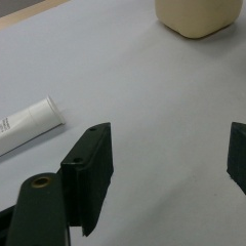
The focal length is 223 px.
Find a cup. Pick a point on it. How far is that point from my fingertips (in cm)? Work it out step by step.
Where the fingertips would meet: at (171, 138), depth ≈ 11.4 cm
Cup: at (199, 16), depth ≈ 22.7 cm
Ahead = object depth - fingertip depth = 22.7 - 11.4 = 11.3 cm
Right of the fingertips ≈ 3.8 cm
Down from the fingertips ≈ -11.6 cm
Distance = sqrt(ahead^2 + right^2 + down^2) = sqrt(11.3^2 + 3.8^2 + (-11.6)^2) = 16.6 cm
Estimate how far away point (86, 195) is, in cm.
7.0
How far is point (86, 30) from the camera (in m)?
0.29
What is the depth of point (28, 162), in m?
0.17
